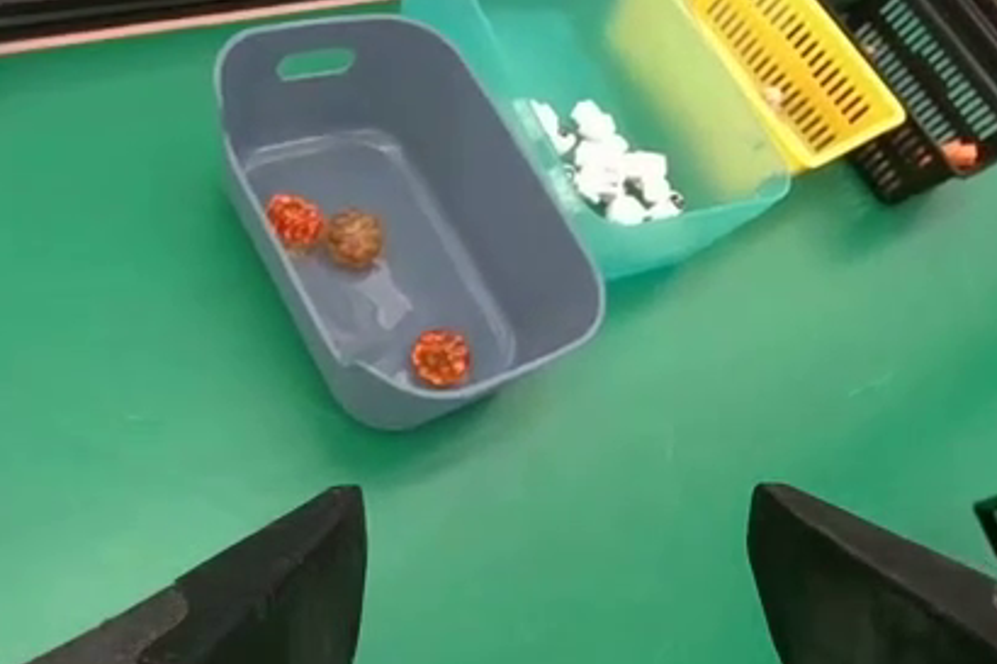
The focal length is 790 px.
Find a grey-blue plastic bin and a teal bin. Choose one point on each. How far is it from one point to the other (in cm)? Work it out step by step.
Grey-blue plastic bin: at (378, 137), depth ≈ 35.1 cm
Teal bin: at (562, 18), depth ≈ 44.6 cm
Offset across the image ≈ 13.5 cm
Depth offset = 44.6 − 35.1 = 9.5 cm
Distance = √(offset across the image² + depth offset²) = √(13.5² + 9.5²) = 16.5 cm
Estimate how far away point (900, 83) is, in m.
0.56
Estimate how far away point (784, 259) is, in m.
0.45
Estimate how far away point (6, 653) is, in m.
0.23
